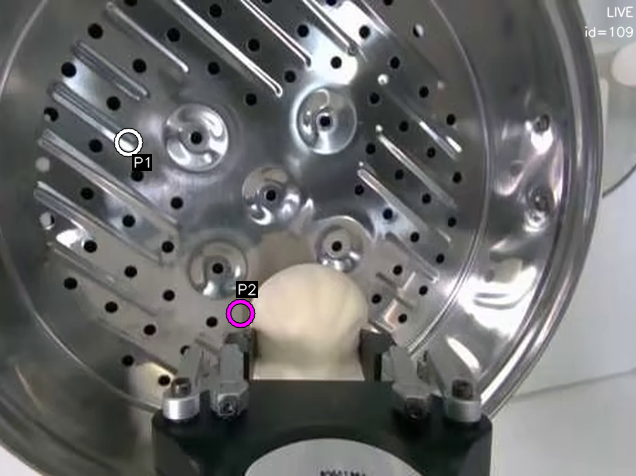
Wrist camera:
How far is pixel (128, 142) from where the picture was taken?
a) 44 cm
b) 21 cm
b) 21 cm
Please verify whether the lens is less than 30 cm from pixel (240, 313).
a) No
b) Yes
b) Yes
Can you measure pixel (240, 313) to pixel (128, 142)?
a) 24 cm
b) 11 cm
b) 11 cm
